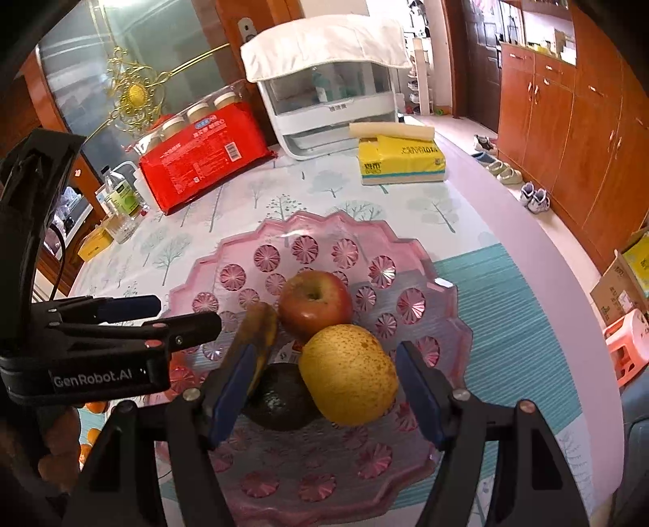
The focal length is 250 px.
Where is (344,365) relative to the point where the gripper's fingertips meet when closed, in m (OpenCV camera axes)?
(0.011, 0.014, 0.011)

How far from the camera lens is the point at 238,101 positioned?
1.426 ft

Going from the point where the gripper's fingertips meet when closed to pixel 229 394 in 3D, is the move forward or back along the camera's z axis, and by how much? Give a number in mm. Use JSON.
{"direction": "back", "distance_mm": 51}

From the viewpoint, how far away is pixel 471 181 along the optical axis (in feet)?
1.103

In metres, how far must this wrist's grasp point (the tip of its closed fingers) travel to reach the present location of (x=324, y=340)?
0.027

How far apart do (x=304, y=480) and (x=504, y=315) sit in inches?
9.30

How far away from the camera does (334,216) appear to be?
238 mm

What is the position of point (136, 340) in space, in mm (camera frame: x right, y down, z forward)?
(-75, 24, 75)

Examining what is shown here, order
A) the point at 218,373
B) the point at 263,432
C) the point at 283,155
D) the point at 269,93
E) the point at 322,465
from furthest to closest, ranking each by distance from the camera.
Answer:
the point at 283,155
the point at 269,93
the point at 263,432
the point at 322,465
the point at 218,373

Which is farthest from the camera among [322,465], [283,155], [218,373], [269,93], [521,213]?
[283,155]

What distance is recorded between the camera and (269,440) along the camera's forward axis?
0.563 ft

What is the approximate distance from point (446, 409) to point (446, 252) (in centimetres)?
23.7

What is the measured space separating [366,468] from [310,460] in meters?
0.047

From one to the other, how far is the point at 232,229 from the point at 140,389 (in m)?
0.350

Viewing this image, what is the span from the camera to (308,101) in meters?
0.375

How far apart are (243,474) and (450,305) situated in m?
0.198

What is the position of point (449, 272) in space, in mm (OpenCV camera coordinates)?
(138, -8, 251)

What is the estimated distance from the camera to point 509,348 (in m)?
0.184

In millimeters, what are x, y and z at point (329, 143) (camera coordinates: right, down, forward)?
(10, -282, 460)

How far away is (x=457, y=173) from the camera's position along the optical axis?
354mm

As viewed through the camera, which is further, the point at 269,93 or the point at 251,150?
the point at 251,150

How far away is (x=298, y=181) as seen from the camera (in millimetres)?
429

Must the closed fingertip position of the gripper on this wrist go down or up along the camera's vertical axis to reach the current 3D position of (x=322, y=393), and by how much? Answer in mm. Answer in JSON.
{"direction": "down", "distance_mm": 33}

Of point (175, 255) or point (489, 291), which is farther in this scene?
point (175, 255)

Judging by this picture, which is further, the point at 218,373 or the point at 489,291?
the point at 489,291

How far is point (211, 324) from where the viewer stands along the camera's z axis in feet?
0.441

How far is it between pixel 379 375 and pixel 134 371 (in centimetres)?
13.0
